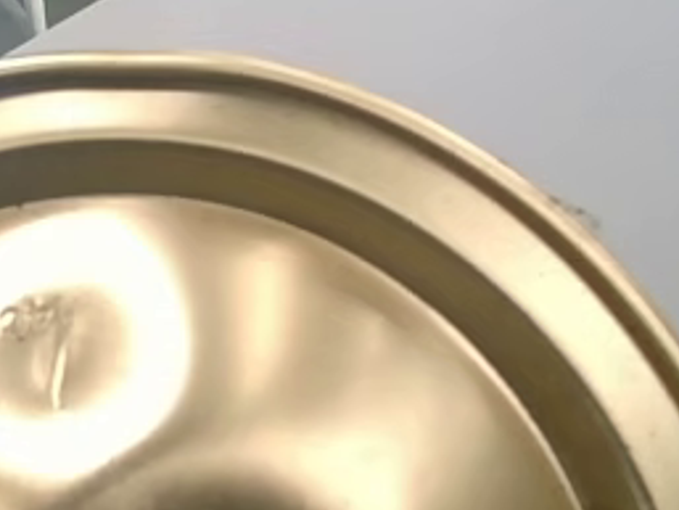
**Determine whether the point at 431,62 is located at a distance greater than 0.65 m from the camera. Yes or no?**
No

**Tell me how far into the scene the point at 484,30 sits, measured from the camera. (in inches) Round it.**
The depth is 19 in.

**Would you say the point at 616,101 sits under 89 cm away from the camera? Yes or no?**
Yes

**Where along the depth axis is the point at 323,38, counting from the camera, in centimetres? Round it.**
Roughly 46 cm from the viewpoint.

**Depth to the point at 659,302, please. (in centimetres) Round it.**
It's about 48 cm away.

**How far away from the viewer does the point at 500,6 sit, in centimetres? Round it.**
Somewhere near 49 cm.

